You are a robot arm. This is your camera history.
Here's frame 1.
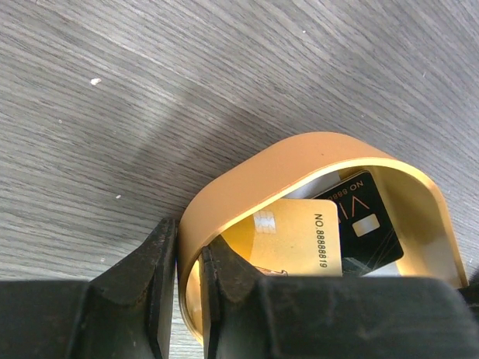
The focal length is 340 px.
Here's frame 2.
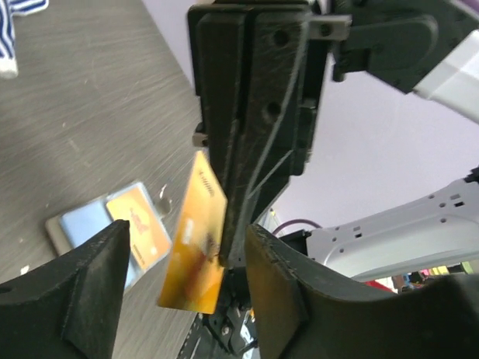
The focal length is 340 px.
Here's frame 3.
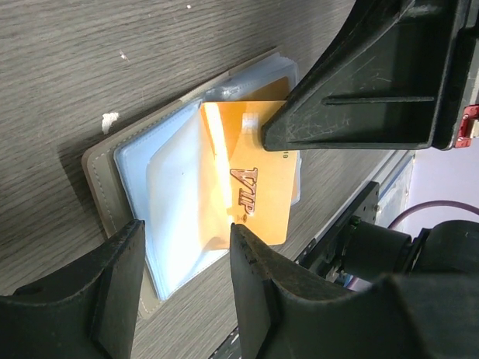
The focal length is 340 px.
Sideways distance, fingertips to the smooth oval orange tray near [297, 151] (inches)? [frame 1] right by 1.6 inches
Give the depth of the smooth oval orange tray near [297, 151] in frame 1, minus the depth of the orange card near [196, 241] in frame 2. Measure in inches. -0.9 inches
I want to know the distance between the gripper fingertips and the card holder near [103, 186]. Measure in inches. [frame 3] 1.6 inches
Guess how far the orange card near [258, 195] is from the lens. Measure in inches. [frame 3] 7.6 inches
